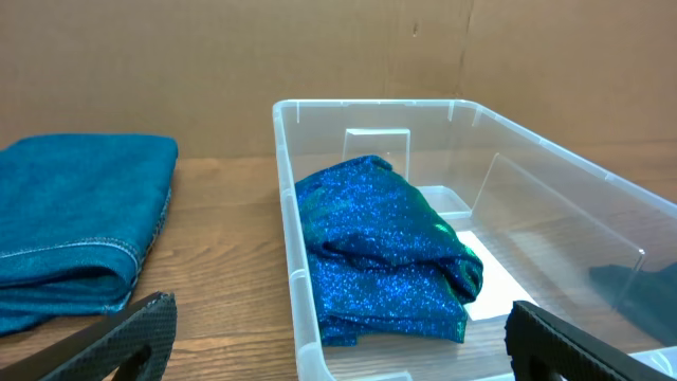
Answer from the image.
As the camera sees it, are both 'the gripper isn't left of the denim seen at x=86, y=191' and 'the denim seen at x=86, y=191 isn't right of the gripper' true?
Yes
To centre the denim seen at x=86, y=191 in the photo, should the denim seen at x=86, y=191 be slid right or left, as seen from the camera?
Right
